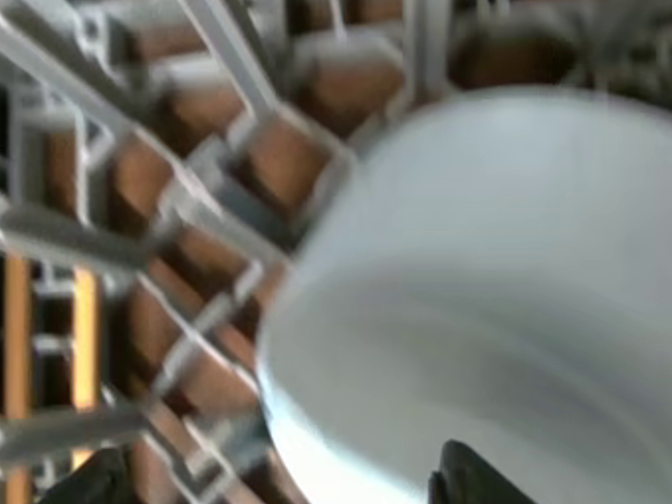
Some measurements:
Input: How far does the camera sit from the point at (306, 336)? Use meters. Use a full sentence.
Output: The point at (306, 336) sits 0.122 m from the camera.
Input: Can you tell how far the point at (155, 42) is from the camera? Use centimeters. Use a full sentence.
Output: The point at (155, 42) lies at roughly 24.1 cm from the camera.
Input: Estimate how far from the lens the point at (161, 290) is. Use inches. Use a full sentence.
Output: The camera is separated from the point at (161, 290) by 8.7 in.
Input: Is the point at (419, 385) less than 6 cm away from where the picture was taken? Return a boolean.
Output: False
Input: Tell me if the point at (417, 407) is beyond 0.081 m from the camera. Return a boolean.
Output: True
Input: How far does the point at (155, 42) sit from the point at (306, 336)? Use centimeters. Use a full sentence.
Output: The distance from the point at (306, 336) to the point at (155, 42) is 16.5 cm.
